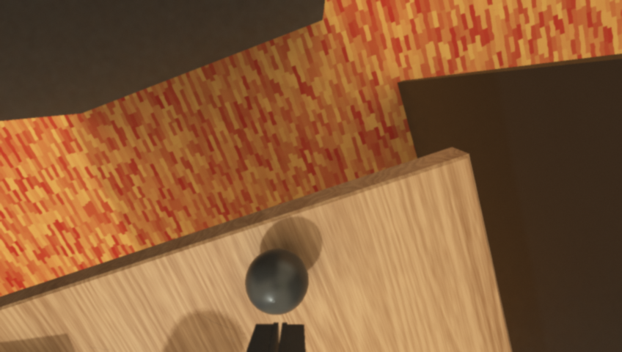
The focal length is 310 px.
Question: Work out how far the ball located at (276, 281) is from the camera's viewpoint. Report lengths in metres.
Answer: 0.187 m

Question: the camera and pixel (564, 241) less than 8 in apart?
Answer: No

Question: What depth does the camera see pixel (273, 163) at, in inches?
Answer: 41.7 in

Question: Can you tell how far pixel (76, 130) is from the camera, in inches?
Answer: 40.7 in

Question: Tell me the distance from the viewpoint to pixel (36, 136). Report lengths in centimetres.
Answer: 104.1 cm

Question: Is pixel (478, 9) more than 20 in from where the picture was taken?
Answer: Yes

